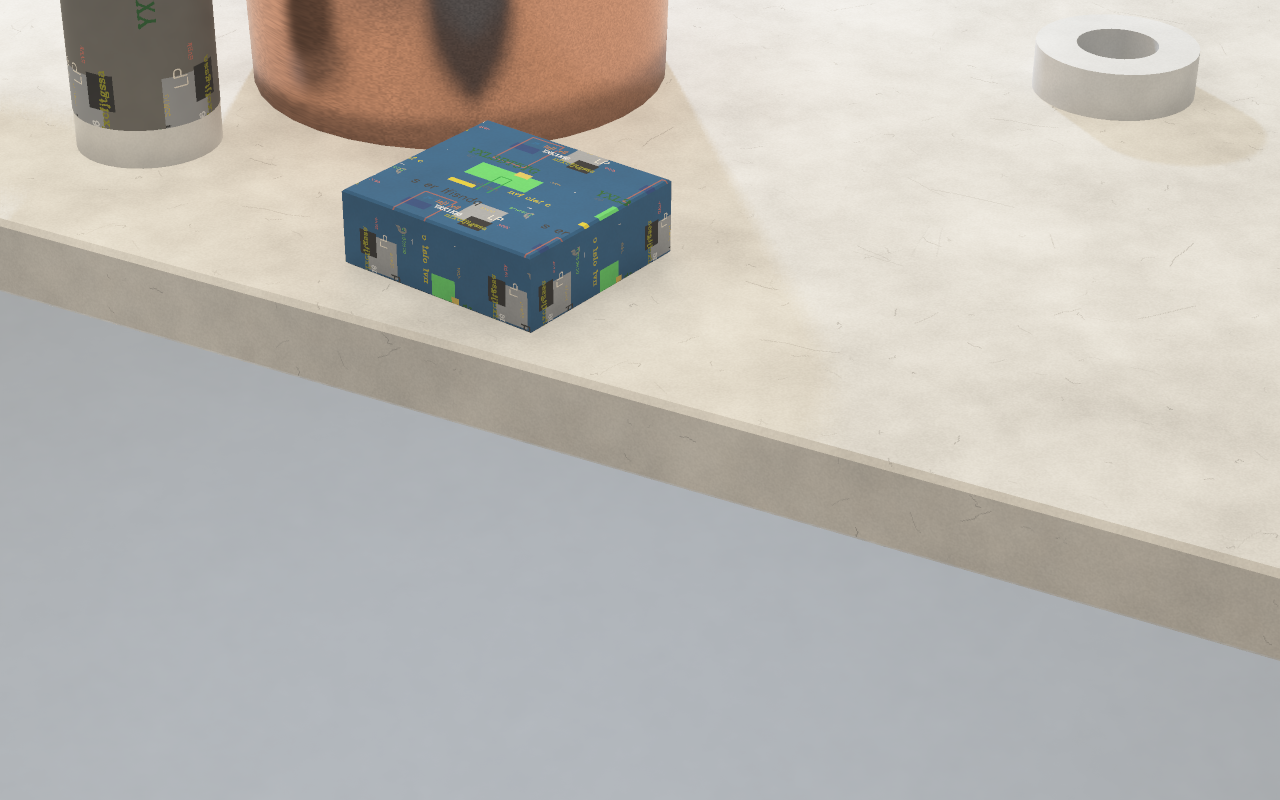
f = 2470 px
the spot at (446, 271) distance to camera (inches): 31.9
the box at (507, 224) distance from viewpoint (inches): 31.6
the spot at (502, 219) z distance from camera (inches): 31.7
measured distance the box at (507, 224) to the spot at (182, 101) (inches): 6.4
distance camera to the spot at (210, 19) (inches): 35.4
